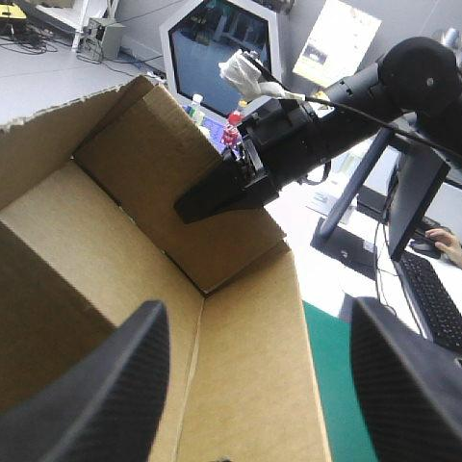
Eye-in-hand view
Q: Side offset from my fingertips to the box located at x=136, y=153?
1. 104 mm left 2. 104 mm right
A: 1
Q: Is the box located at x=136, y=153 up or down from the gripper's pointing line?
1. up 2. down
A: 2
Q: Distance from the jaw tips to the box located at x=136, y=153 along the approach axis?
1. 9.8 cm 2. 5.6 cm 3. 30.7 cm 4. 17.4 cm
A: 3
